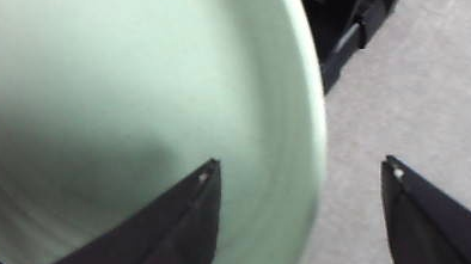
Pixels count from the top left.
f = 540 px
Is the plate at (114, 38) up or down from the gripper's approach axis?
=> up
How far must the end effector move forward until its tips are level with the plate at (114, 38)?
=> 4.0 centimeters
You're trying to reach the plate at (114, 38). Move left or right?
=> left
